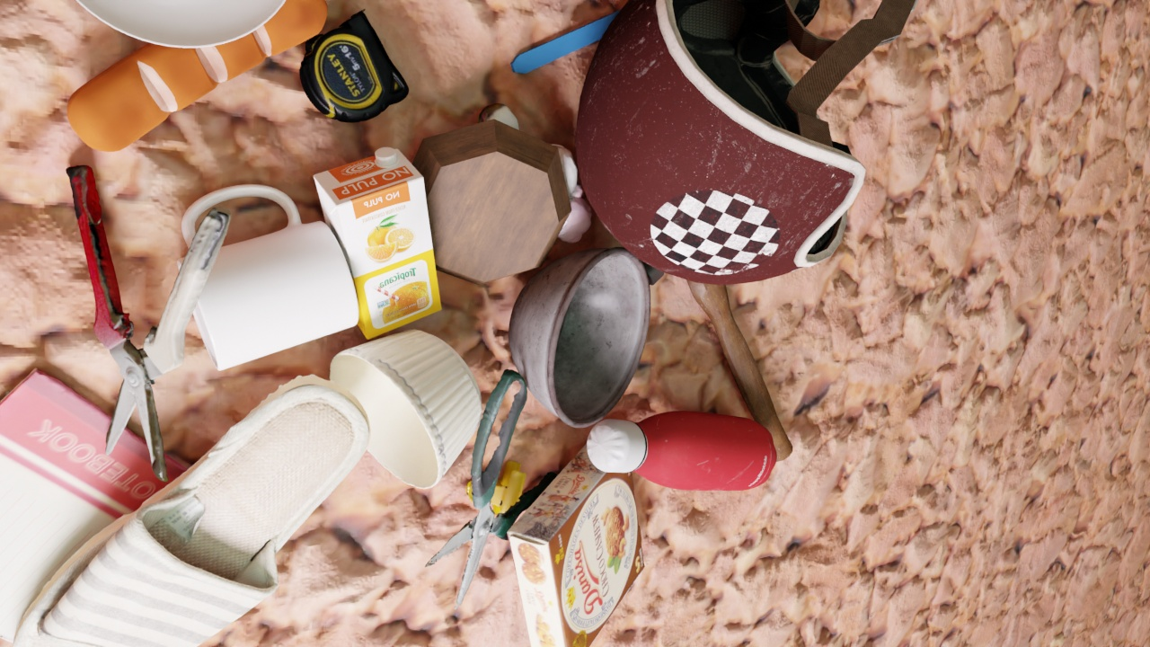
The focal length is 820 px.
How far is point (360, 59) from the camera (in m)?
0.53
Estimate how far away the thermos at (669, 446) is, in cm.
75.1
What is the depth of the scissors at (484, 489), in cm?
66.2
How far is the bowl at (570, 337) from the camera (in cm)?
66.0
